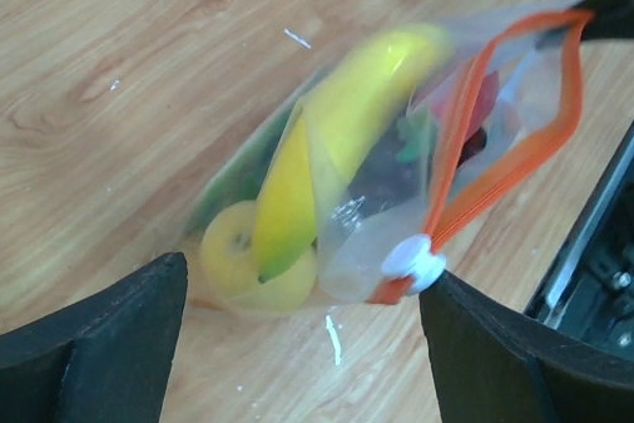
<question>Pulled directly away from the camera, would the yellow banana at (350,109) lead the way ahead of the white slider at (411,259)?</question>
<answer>yes</answer>
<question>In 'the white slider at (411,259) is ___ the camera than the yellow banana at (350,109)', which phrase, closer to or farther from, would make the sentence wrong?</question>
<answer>farther from</answer>
